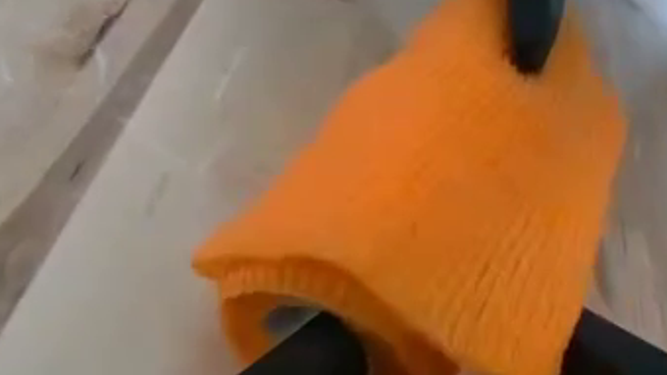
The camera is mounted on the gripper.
How much up or down, in gripper terms, separates the jaws' aim from the roll at pixel (x=438, y=234)? Answer in cm. -> Estimate: 2.3 cm up.
The roll at pixel (x=438, y=234) — depth? Answer in cm. -> Depth: 8.9 cm.
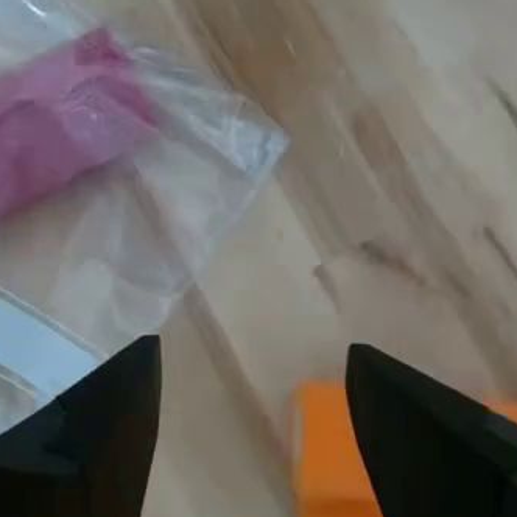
How much up or down, in gripper terms, separates the jaws' aim from the orange block at pixel (x=330, y=458)? Answer in cm. -> Estimate: 6.1 cm down.
The orange block at pixel (x=330, y=458) — depth? Answer in cm. -> Depth: 16.7 cm.
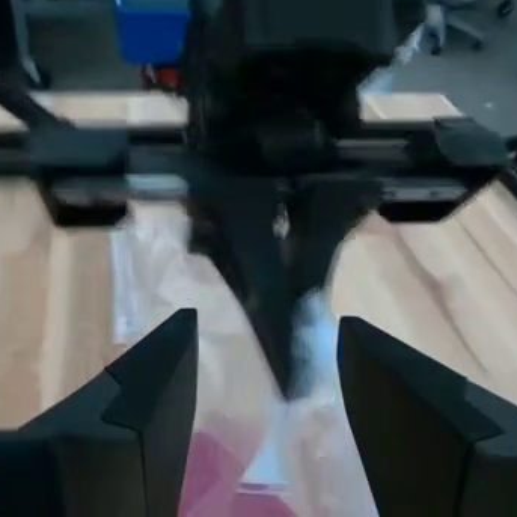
How much up or down, in gripper terms, separates the jaws' aim from the pink roll at pixel (x=222, y=464)? Answer in cm. -> Estimate: 20.1 cm down.
The pink roll at pixel (x=222, y=464) — depth? Answer in cm. -> Depth: 33.4 cm.
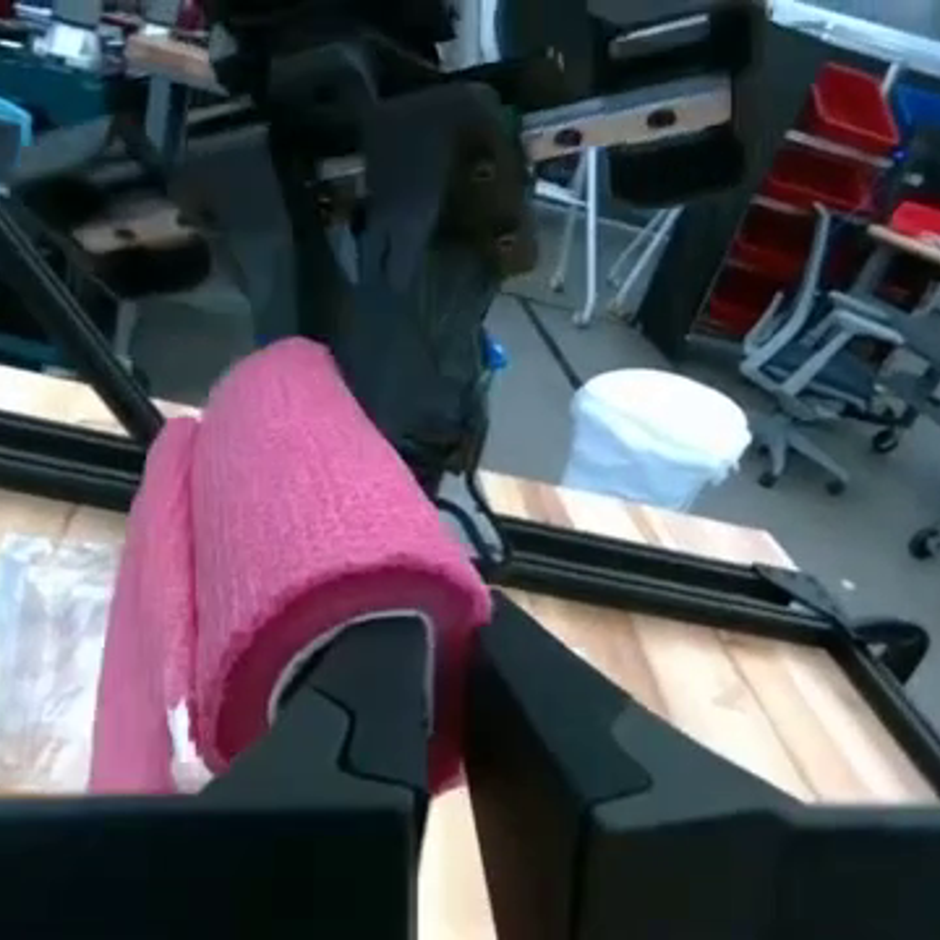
How much up or down, in gripper terms, separates the jaws' aim from the roll at pixel (x=306, y=526)? Answer in cm. -> Estimate: 1.5 cm up.
The roll at pixel (x=306, y=526) — depth? Answer in cm. -> Depth: 9.9 cm.
